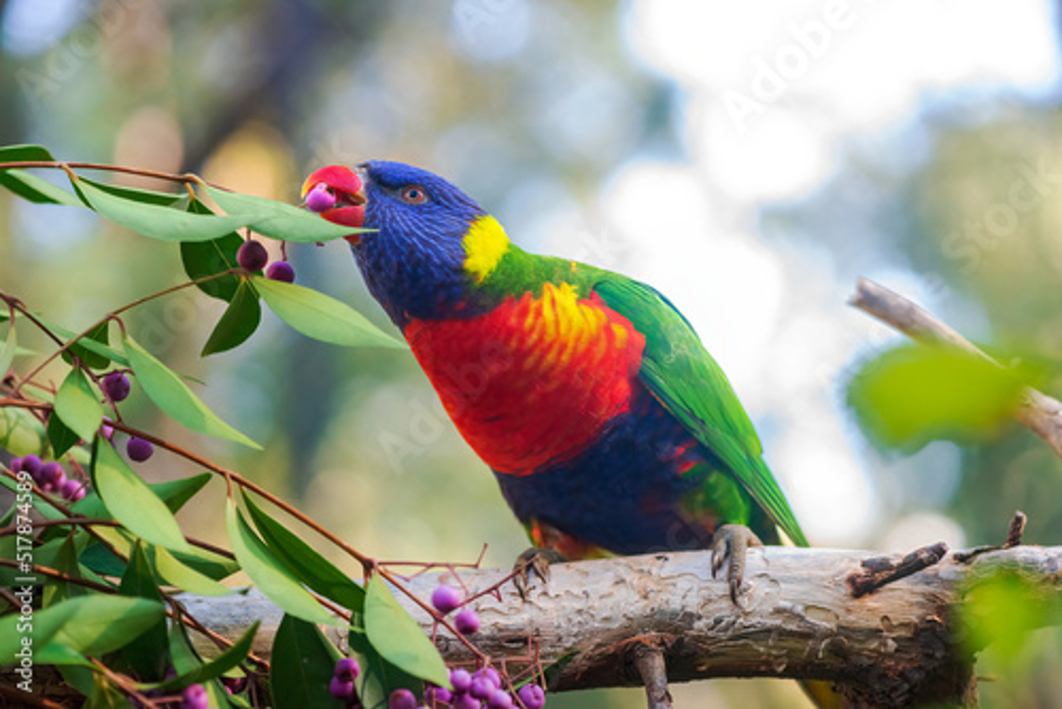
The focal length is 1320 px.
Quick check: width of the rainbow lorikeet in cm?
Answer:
8.1
